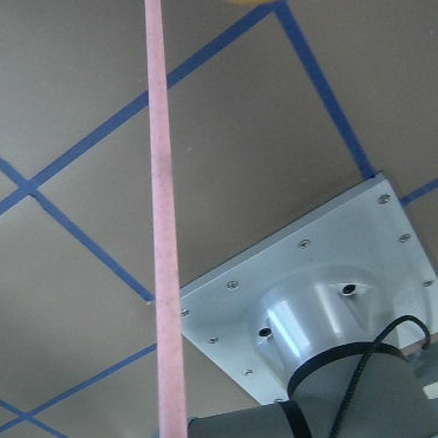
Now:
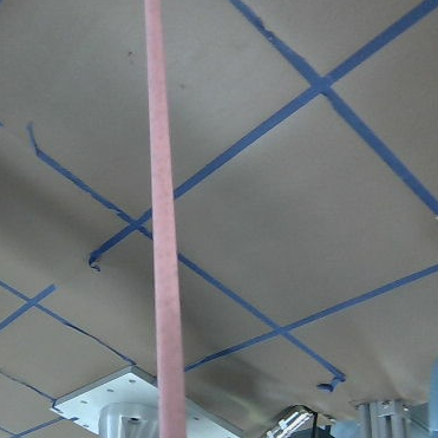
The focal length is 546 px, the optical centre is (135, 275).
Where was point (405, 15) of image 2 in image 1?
[93, 132]
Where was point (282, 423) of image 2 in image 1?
out of view
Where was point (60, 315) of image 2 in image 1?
out of view
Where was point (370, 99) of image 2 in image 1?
[74, 202]
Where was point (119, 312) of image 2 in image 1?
out of view
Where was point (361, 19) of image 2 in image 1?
[55, 132]
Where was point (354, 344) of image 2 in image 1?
[97, 421]
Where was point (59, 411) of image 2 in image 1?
out of view
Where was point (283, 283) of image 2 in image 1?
[21, 370]
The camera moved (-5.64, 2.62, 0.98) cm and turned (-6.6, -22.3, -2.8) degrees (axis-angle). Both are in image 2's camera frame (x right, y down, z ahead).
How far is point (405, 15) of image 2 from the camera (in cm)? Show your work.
Match in image 1: (93, 132)
Lens distortion: small
Without the rotation = (93, 132) rotated by (6.6, 22.3, 2.8) degrees = (324, 56)
Shift in x = 324 − 405 = -81 px
Pixels from centre = 324 − 135 = 189 px
Depth = (focal length × move right − pixels from centre × move ahead) / shift = (546 × (-5.64) − 189 × 0.98) / (-81) = (-3079.44 − 185.22) / (-81) = -3264.66 / (-81) = 40.3 cm
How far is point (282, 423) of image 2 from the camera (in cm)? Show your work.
Match in image 1: out of view, so can't triangulate
Depth by eye ≈ 87.6 cm
